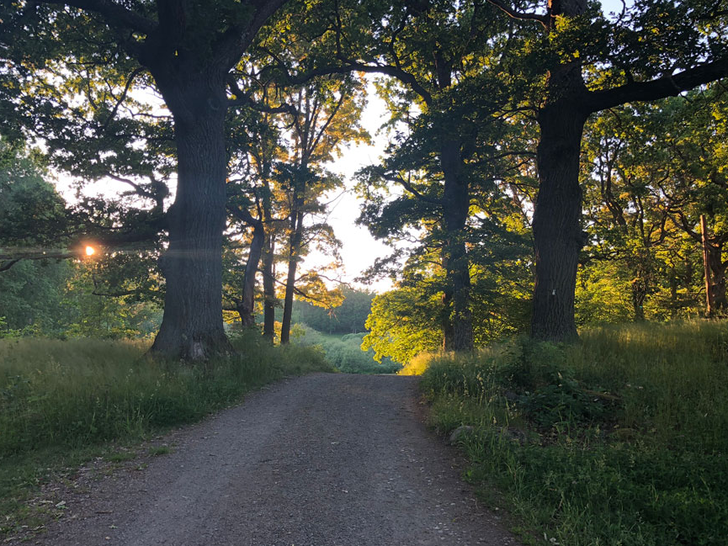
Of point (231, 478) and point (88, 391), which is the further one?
point (88, 391)

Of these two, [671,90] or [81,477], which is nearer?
[81,477]

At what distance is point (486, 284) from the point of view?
14.8 m

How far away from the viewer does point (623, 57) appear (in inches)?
293

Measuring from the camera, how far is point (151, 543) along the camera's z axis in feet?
10.1

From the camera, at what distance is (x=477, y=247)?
14.0m

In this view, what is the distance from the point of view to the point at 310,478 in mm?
4309

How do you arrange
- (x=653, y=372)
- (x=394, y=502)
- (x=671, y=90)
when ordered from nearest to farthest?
(x=394, y=502) → (x=653, y=372) → (x=671, y=90)

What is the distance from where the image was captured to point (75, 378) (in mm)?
6461

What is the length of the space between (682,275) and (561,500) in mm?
22388

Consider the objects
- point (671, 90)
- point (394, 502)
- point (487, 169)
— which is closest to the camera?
point (394, 502)

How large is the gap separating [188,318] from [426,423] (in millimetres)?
6217

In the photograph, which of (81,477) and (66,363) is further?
(66,363)

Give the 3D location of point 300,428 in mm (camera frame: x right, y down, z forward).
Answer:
(-1031, 2544, 6205)

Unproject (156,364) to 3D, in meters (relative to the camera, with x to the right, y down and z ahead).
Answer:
(-4.46, 1.98, 8.19)

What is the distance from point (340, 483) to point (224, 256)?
50.3 ft

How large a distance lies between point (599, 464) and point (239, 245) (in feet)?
61.7

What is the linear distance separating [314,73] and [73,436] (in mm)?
12418

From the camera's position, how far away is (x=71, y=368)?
7.12 meters

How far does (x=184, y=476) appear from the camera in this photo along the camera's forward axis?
4.37 meters

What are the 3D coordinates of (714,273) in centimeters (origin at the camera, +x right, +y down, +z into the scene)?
(1531, 0, 1669)

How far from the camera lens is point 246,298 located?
17.3 metres

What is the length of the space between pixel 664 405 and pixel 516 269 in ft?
31.9
